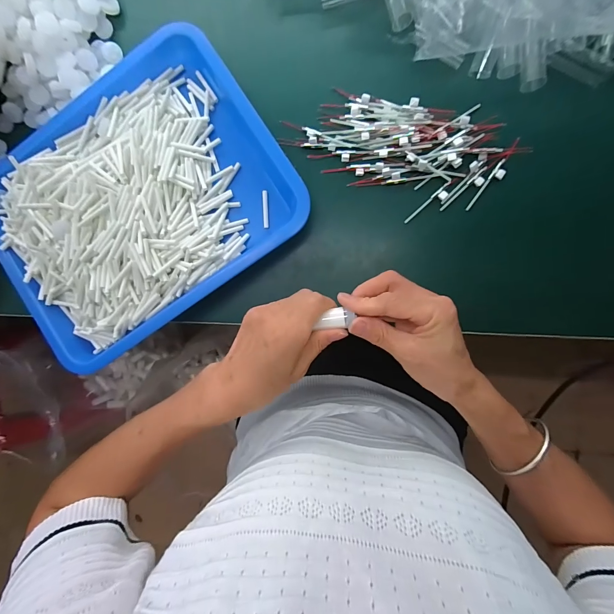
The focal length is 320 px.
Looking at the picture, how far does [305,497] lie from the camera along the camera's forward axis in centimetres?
23.9

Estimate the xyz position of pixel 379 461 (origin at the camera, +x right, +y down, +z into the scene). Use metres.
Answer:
(0.063, 0.135, 0.277)

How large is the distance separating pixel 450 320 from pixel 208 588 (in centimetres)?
24.6

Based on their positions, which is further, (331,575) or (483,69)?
(483,69)

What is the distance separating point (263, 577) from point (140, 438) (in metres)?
0.158

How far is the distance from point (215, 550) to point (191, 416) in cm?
10.0

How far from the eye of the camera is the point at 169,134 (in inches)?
13.56

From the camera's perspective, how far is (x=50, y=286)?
349mm

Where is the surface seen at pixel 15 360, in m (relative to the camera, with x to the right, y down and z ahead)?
(-0.604, 0.111, 0.630)

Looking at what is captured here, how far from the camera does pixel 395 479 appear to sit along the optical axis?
261mm

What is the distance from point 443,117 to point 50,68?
42.5cm

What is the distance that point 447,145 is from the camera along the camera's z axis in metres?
0.323

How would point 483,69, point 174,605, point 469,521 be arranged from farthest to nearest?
point 483,69 > point 469,521 > point 174,605

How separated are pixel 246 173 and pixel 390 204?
0.161 m

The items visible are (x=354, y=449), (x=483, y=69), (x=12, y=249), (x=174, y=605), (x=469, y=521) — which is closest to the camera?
(x=174, y=605)

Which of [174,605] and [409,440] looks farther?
[409,440]

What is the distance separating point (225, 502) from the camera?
0.819 feet

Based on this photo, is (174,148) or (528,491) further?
(174,148)

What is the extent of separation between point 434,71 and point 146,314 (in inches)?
15.83

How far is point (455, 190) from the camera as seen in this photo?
32.9 cm

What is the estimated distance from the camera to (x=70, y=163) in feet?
1.123

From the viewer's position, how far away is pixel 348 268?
34.8cm

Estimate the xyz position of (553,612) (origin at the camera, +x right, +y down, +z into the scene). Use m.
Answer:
(0.150, 0.186, 0.197)
